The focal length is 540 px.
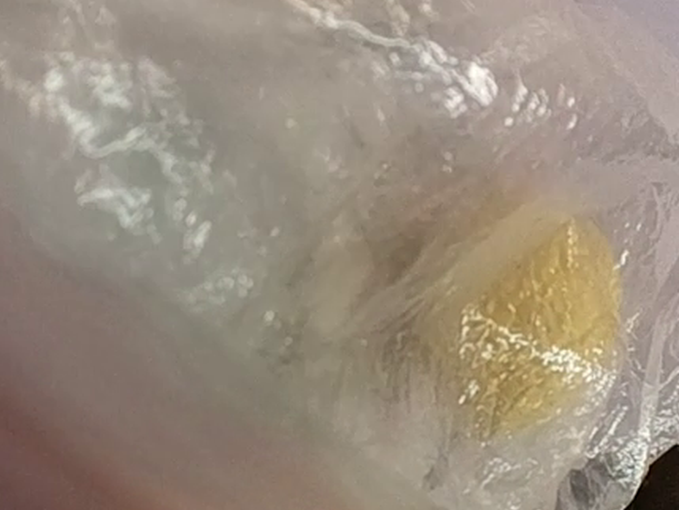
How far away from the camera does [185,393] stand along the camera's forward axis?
9.8 centimetres

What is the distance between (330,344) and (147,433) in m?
0.06

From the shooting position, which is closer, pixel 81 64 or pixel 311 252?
pixel 81 64

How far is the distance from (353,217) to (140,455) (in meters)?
0.09

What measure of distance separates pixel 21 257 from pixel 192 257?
1.46 inches

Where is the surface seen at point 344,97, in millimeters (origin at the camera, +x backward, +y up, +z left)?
(-156, 47, -2)

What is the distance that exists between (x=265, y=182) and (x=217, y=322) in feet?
0.12

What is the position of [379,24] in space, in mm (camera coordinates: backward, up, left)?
(-180, 83, -15)

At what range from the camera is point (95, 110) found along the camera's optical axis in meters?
0.09

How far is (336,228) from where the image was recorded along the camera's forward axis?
14.8 centimetres

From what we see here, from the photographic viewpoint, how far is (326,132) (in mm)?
147

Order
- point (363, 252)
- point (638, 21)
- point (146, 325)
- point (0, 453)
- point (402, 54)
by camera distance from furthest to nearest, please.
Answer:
point (638, 21)
point (402, 54)
point (363, 252)
point (146, 325)
point (0, 453)

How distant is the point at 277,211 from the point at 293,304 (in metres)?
0.02

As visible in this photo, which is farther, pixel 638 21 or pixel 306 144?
pixel 638 21

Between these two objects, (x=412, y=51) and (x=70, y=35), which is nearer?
(x=70, y=35)

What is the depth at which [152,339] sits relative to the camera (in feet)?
0.30

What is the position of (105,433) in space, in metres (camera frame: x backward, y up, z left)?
(-0.079, -0.029, 0.039)

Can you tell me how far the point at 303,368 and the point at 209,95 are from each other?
6.9cm

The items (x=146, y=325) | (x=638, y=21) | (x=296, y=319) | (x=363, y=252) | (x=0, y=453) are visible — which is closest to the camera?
(x=0, y=453)

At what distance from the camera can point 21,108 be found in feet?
0.24

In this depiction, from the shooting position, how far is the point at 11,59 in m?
0.07

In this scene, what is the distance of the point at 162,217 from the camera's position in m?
0.10

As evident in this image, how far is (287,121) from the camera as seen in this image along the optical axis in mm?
132
